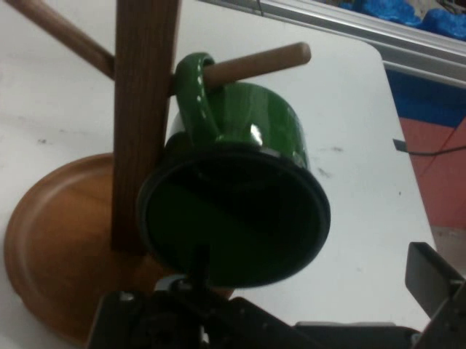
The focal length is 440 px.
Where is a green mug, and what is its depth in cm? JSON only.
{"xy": [234, 193], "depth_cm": 25.2}
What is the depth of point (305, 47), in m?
0.177
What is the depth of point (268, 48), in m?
0.525
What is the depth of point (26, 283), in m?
0.242
